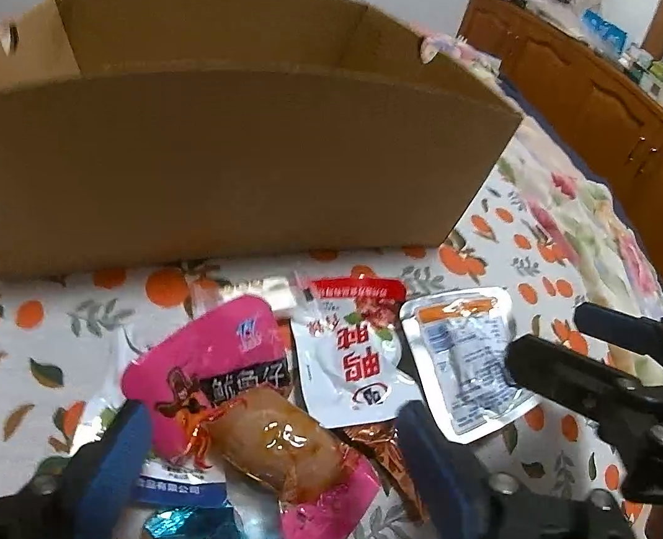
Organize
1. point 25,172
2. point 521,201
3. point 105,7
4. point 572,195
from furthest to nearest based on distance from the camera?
1. point 572,195
2. point 521,201
3. point 105,7
4. point 25,172

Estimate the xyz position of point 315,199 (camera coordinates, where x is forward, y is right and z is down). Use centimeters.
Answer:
(20.5, -0.8, -3.8)

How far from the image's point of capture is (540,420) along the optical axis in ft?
0.715

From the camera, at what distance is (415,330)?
20.6 centimetres

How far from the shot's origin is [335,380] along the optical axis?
185 mm

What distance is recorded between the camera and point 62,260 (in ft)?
0.566

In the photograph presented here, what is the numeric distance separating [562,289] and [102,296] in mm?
373

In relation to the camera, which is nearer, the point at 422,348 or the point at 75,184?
the point at 75,184

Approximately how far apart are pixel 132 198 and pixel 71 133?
47 millimetres

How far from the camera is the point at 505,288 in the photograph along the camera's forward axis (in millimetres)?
288

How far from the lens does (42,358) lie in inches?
5.89

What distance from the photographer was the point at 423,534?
15.3 centimetres

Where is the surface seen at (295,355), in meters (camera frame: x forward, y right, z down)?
(0.197, -0.019, 0.045)

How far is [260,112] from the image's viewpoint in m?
0.148

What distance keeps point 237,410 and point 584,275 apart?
409mm

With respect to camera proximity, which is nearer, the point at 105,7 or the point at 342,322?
the point at 342,322

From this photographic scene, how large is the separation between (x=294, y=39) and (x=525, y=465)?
409mm

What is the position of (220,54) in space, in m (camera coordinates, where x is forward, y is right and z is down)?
(0.323, -0.101, -0.215)

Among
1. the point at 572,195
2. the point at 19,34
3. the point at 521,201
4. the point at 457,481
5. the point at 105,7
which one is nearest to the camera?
the point at 457,481

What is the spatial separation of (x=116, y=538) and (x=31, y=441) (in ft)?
0.204

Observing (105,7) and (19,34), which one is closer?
(19,34)

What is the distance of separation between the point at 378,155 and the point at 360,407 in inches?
4.97

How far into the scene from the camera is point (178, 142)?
0.476ft
